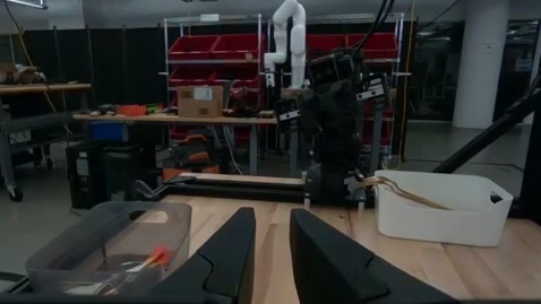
(1) Estimate, in the real 3D scene, the distance from the surface at <139, 227> to the surface at <291, 86>. Tell me briefly.
Solution: ~7.4 ft
(2) Estimate, in the real 3D scene, the distance from the surface at <357, 5> to the surface at <86, 119>. Tell me briefly.
Solution: ~12.8 ft
(3) Estimate, in the real 3D scene, the distance from the surface at <222, 22> to the surface at <205, 71>. Tell me briefly.
Solution: ~2.4 ft
(4) Let me know the depth of the surface at <357, 5>. Tell me briefly.
Solution: It's roughly 17.0 ft from the lens.
(5) Which is more close to camera, the surface at <291, 86> or the surface at <139, 227>? Tell me briefly.
Solution: Going with the surface at <139, 227>.
(6) Give me the range from the camera to the surface at <65, 17>. Tell me briefly.
Solution: I'd say 16.2 ft.
